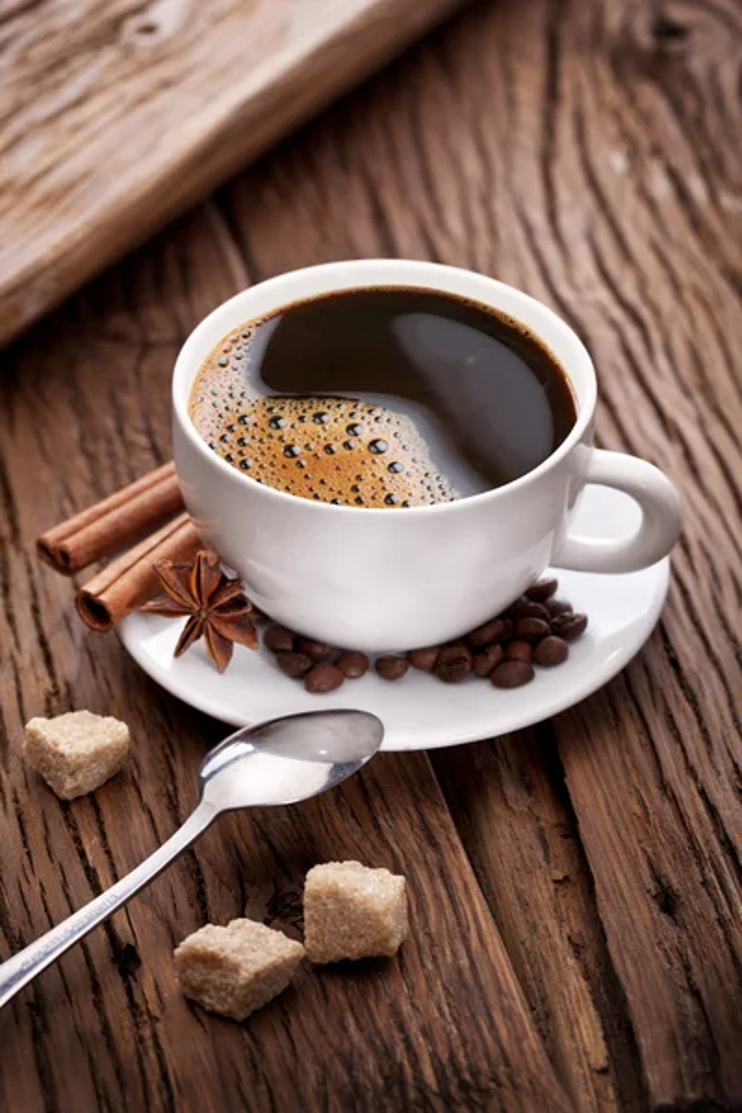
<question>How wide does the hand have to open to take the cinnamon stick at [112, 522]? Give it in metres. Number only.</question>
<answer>0.013</answer>
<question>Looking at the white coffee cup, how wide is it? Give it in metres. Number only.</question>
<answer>0.087</answer>
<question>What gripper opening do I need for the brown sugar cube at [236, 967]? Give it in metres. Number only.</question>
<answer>0.020</answer>
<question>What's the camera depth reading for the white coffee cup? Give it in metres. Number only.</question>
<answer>0.468</answer>
